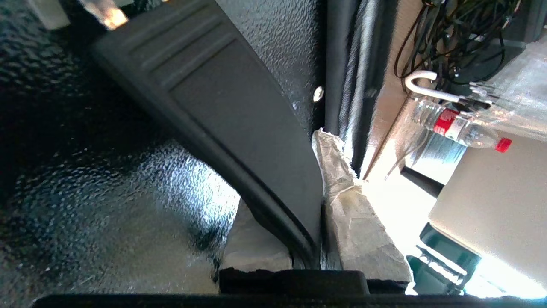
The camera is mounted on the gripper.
Q: Depth of the spot at pixel column 440, row 58 from the viewer? Measure in mm. Answer in a sentence.
A: The spot at pixel column 440, row 58 lies at roughly 598 mm from the camera.
Q: From the camera's point of view, is the spot at pixel column 460, row 34 more than 300 mm away? True or false?
A: true
Q: distance camera the spot at pixel column 449, row 79
Measure in mm. Answer in a sentence.
A: The range from the camera to the spot at pixel column 449, row 79 is 646 mm.
Q: Depth of the spot at pixel column 532, row 282 from the viewer? Measure in mm. Answer in a sentence.
A: The distance between the camera and the spot at pixel column 532, row 282 comes out to 590 mm.
